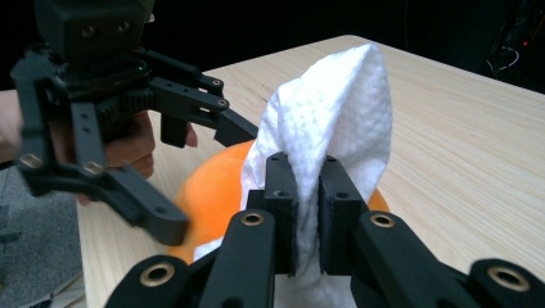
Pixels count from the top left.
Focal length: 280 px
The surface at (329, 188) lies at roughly 78mm from the camera.
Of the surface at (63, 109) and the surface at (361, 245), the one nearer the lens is the surface at (361, 245).
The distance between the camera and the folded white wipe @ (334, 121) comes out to 85mm.
